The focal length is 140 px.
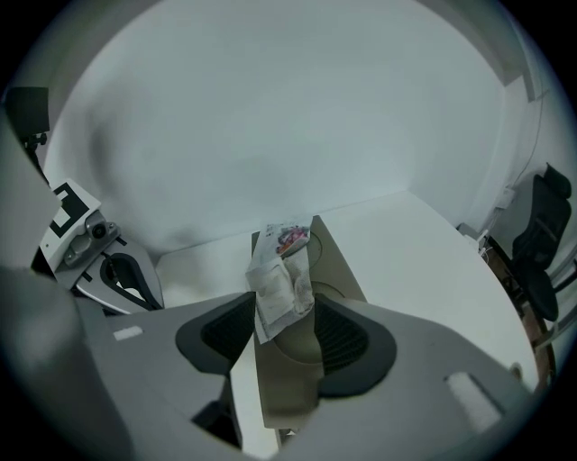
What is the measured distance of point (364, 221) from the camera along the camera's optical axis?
287 millimetres

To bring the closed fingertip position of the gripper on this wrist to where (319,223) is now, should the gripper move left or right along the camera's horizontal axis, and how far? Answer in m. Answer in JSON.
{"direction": "right", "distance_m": 0.059}

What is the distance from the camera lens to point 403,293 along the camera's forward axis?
161 millimetres

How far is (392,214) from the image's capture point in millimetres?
279

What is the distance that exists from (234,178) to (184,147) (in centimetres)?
12.0

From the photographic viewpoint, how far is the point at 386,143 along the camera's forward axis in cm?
24.3

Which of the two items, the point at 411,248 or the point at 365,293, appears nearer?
the point at 365,293

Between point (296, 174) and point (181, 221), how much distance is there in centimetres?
31.1

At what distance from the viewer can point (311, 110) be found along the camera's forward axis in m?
0.197

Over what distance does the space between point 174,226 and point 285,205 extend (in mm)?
305

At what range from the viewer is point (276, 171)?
266 millimetres

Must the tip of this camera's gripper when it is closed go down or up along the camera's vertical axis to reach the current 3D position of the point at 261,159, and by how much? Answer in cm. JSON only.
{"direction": "up", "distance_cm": 18.5}

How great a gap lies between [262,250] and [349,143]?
0.270 m

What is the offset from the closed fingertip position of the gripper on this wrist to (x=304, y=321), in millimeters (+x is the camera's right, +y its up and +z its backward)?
(24, -43, -14)

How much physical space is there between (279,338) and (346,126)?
35.0 cm

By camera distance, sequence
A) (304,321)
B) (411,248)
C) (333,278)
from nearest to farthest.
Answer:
(304,321), (333,278), (411,248)

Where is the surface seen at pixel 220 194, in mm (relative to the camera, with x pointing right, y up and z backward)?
(-147, 74, -278)

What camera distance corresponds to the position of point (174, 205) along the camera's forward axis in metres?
0.272

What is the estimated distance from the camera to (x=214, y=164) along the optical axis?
0.236 meters

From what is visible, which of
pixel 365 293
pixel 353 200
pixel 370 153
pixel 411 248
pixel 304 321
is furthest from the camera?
pixel 353 200

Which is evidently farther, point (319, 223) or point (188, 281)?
point (188, 281)

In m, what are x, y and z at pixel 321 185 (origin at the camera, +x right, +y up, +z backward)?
(0.078, 0.097, -0.298)

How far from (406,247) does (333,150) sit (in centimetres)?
24.2

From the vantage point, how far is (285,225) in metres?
0.205

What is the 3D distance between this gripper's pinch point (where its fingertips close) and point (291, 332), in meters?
0.053

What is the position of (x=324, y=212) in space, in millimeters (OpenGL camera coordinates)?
(95, 40, -340)

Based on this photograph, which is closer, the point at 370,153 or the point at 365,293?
the point at 365,293
